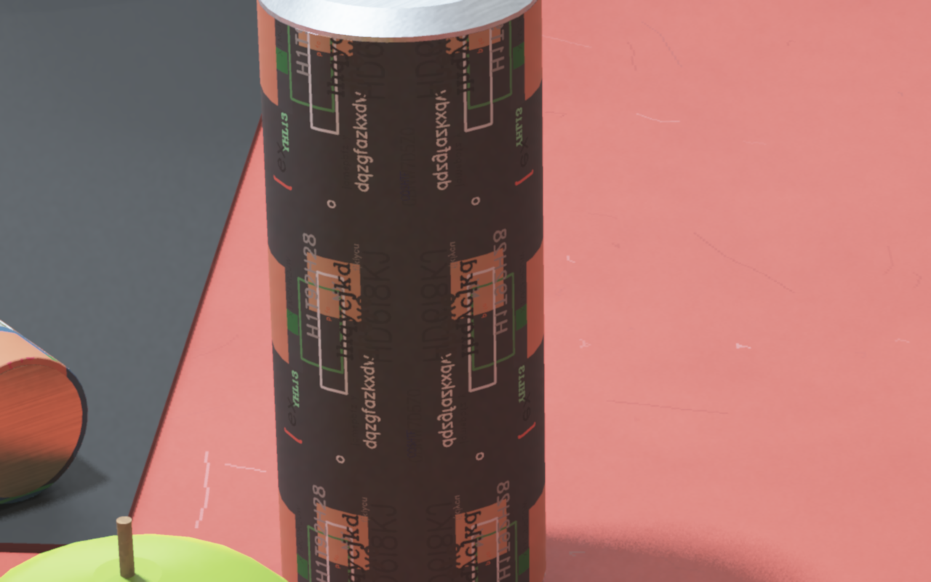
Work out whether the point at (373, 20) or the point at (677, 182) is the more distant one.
the point at (677, 182)

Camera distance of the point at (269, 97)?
27.0 inches

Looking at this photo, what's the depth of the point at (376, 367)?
27.2 inches

